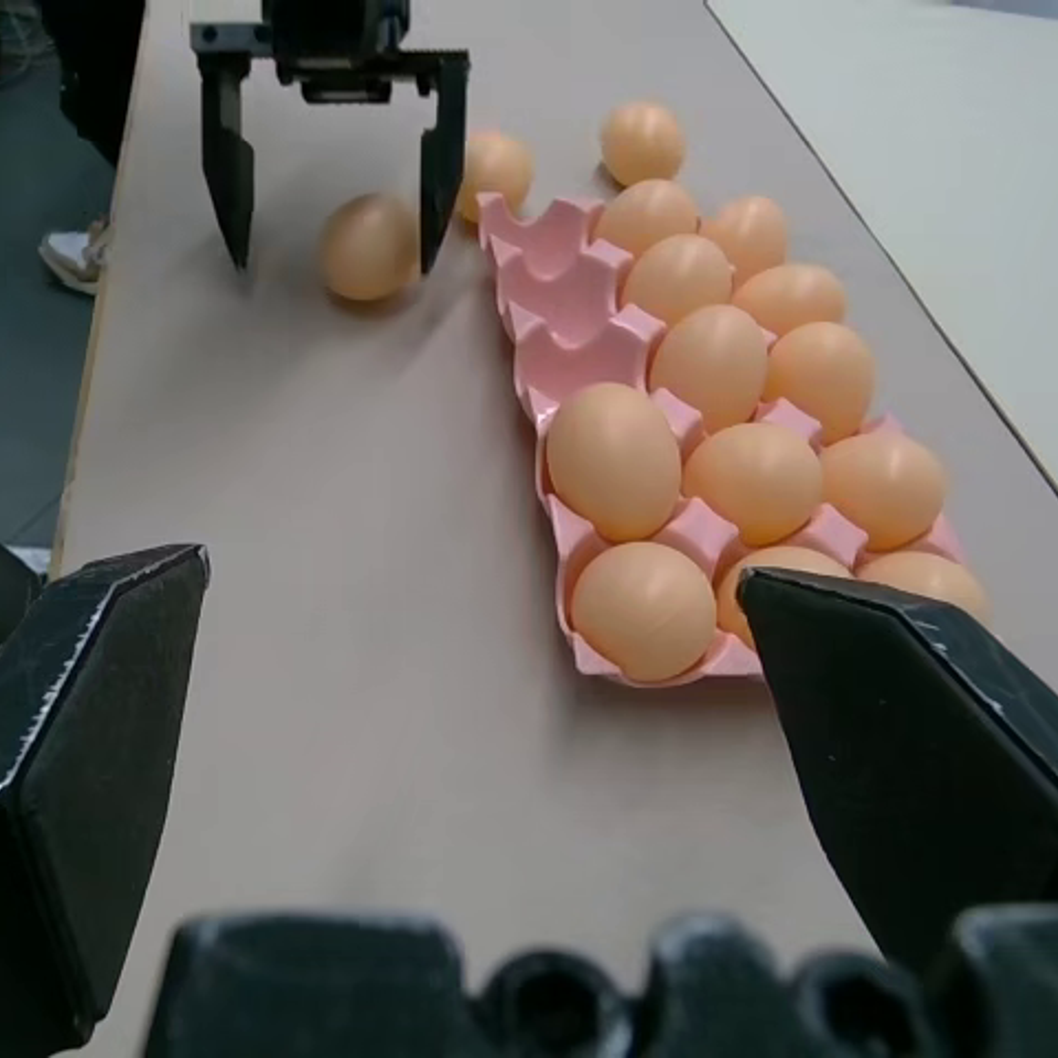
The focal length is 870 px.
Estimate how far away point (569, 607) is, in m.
0.252
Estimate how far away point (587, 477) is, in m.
0.254
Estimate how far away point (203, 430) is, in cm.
29.8
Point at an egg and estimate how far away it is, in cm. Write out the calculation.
Pixel: (642, 600)
Edge pixels: (590, 561), (702, 654)
Span in pixels = √((702 − 590)² + (654 − 561)²) = 146 px
Physical span ≈ 3.9 cm
Depth = focal length × physical span ÷ span in pixels = 870 × 3.9 ÷ 146 = 23.2 cm
